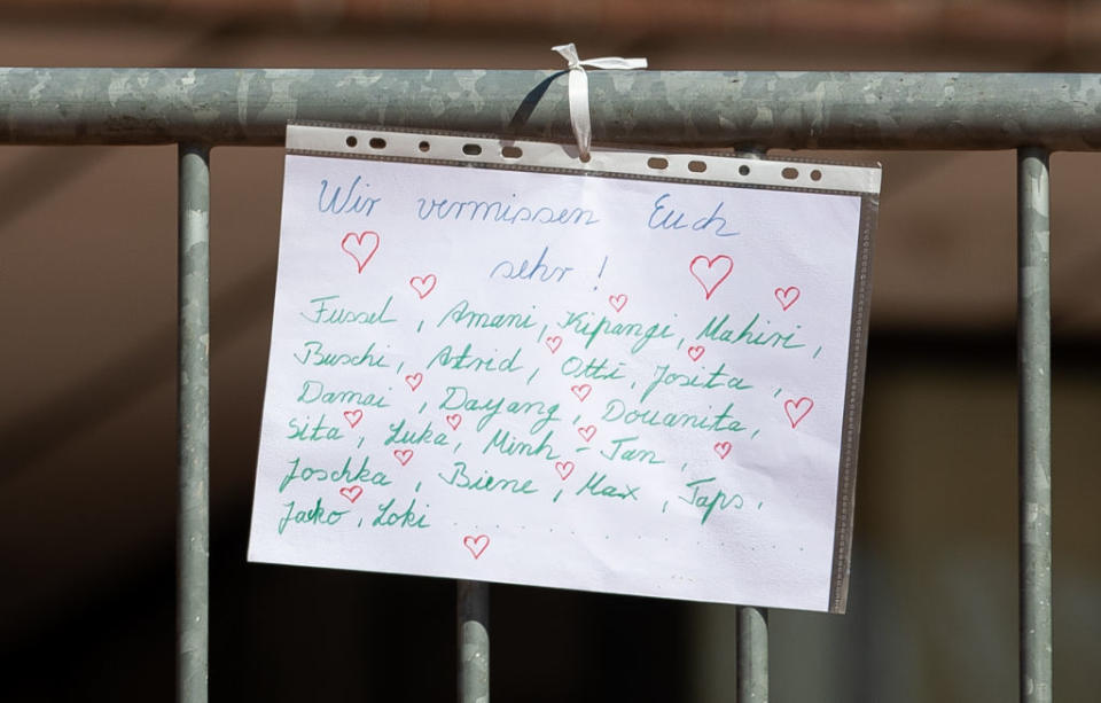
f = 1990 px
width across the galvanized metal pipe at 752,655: 1.5 cm
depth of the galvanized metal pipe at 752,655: 102.5 cm
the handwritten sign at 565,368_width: 30.0 cm
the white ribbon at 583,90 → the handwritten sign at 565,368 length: 14.2 cm
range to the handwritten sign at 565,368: 101.6 cm
